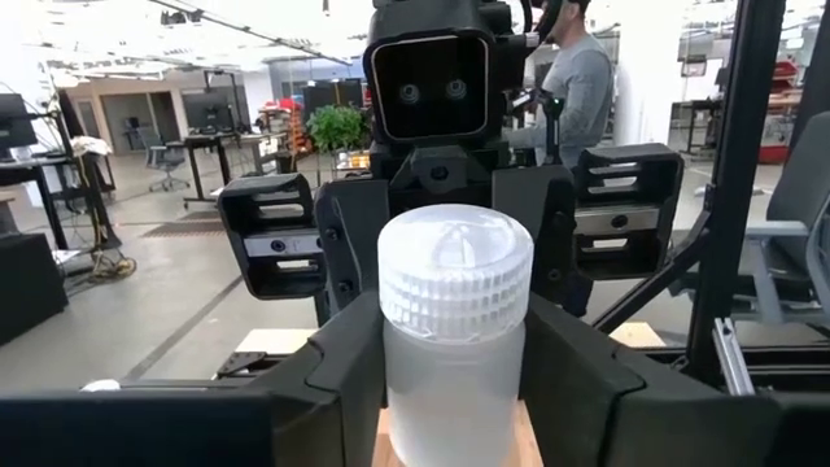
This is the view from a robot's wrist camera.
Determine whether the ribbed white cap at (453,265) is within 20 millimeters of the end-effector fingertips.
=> no
